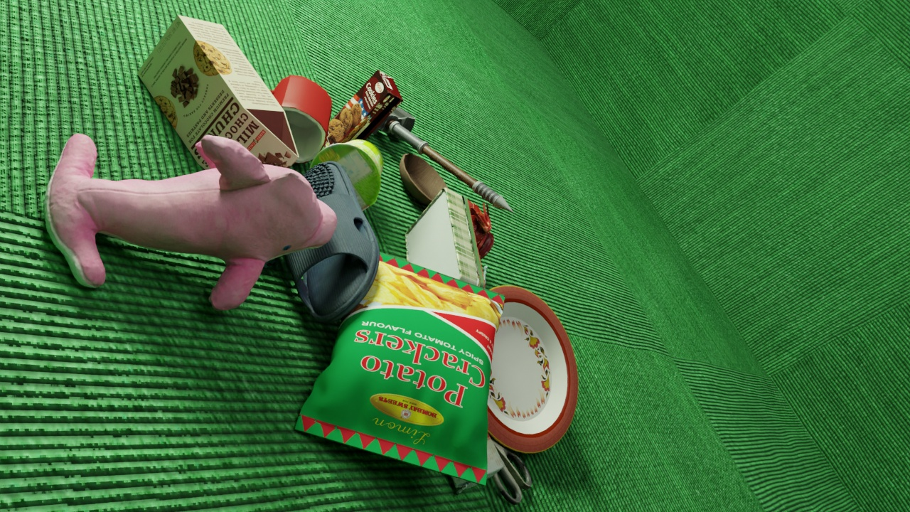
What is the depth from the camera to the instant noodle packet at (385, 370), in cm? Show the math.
Opposite edges: (301, 409), (488, 467)
Physical span across the view ≈ 21.5 cm
Span in pixels = √((488 − 301)² + (467 − 409)²) = 196 px
Focal length ≈ 650 px
Depth = focal length × physical span / span in pixels = 650 × 21.5 / 196 = 71.3 cm
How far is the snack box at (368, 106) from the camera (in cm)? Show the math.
Opposite edges: (392, 78), (331, 144)
Physical span across the view ≈ 13.5 cm
Span in pixels = √((392 − 331)² + (144 − 78)²) = 90 px
Depth = focal length × physical span / span in pixels = 650 × 13.5 / 90 = 97.5 cm
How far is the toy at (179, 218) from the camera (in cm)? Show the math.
Opposite edges: (47, 185), (332, 235)
Physical span across the view ≈ 26.8 cm
Span in pixels = √((332 − 47)² + (235 − 185)²) = 289 px
Depth = focal length × physical span / span in pixels = 650 × 26.8 / 289 = 60.3 cm
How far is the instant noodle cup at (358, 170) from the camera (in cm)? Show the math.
Opposite edges: (317, 153), (376, 201)
Physical span across the view ≈ 10.7 cm
Span in pixels = √((376 − 317)² + (201 − 153)²) = 76 px
Depth = focal length × physical span / span in pixels = 650 × 10.7 / 76 = 91.5 cm
